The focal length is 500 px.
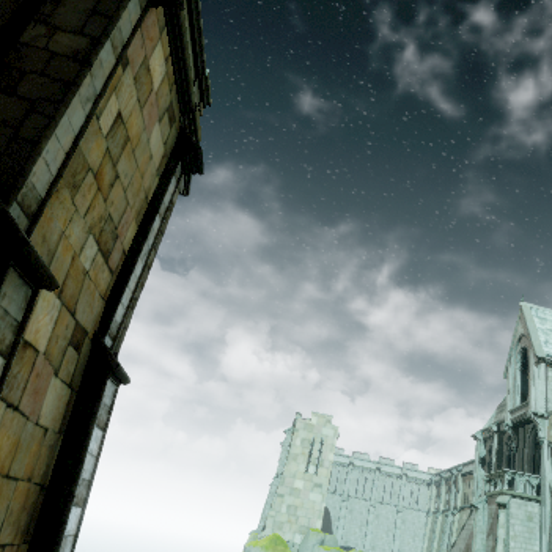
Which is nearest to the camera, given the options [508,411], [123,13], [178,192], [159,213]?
[123,13]

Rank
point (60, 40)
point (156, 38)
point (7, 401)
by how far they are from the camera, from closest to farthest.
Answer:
point (7, 401), point (60, 40), point (156, 38)

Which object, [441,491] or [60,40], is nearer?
[60,40]

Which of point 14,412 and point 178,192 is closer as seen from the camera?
point 14,412

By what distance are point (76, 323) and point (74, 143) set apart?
2.69 m

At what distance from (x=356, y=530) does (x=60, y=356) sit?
2443 inches

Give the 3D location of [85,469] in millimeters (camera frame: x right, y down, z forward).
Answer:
(-2860, 3031, 8100)

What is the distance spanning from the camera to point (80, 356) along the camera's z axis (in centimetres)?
837

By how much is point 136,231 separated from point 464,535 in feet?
116

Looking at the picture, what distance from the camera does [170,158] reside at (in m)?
10.8

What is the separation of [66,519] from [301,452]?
47.6 meters

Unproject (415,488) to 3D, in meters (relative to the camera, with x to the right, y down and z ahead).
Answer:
(18.74, 28.48, 62.59)

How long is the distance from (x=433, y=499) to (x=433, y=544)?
6.95 metres

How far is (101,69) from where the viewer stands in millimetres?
7024

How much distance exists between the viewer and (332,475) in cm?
6324

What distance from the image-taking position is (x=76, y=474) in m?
7.77

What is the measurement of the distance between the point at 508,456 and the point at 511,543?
30.8ft

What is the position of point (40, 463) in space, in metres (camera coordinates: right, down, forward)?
(-3.19, 2.64, 7.40)

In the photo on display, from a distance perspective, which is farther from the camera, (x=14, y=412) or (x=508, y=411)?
(x=508, y=411)

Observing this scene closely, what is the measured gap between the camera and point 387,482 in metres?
62.9

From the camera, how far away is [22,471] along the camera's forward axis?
273 inches

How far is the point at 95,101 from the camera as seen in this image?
702cm

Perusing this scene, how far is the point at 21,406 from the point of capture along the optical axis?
669 centimetres
